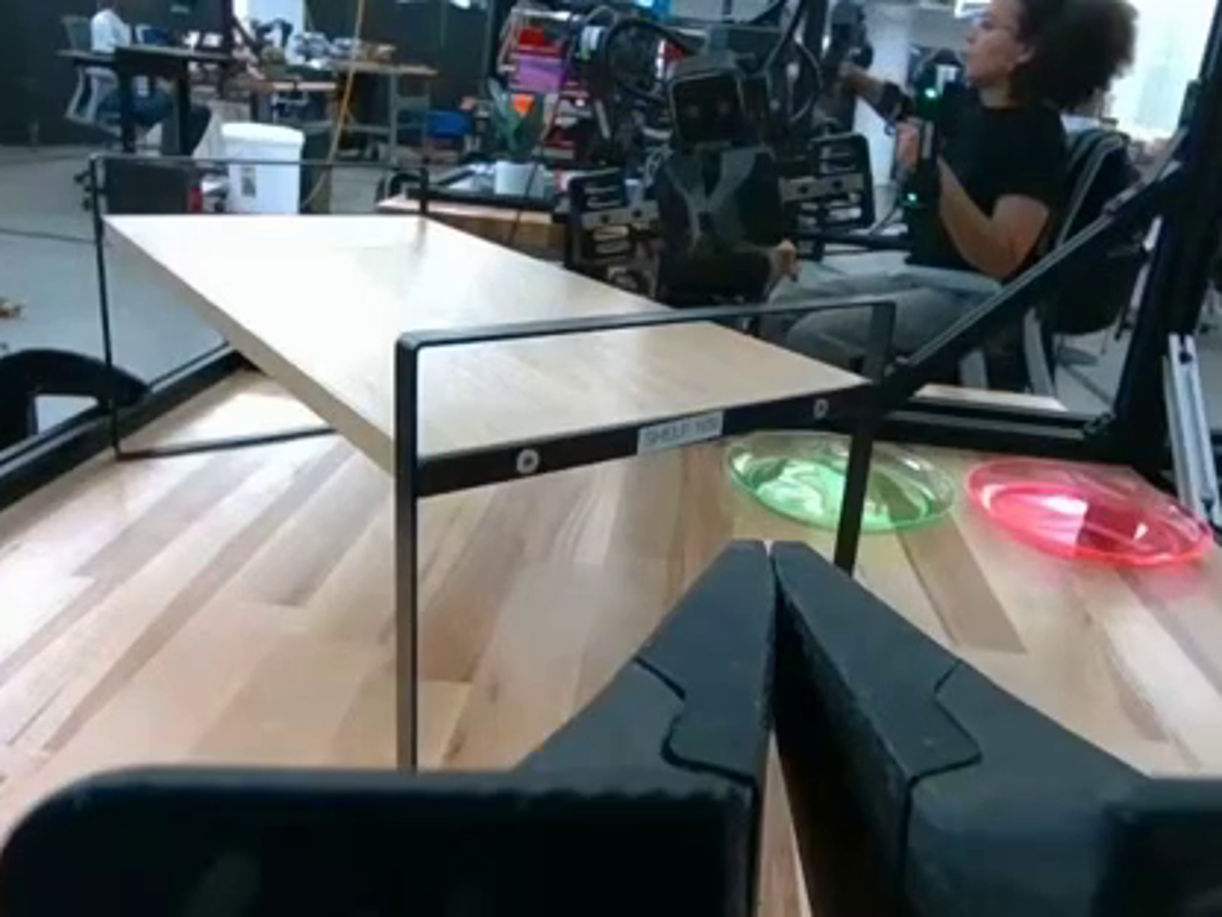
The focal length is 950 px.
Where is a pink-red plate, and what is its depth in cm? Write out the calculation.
Pixel: (1085, 512)
Edges: (968, 492), (1211, 532)
Size in pixels = sqrt((1211 - 968)^2 + (532 - 492)^2) = 246 px
Physical size: about 16.6 cm
Distance from the camera = focal length * physical size / size in pixels = 950 * 16.6 / 246 = 64.1 cm
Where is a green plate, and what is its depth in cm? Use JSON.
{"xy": [785, 465], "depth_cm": 69.3}
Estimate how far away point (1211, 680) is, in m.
0.475
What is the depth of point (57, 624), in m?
0.420
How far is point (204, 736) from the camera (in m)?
0.364
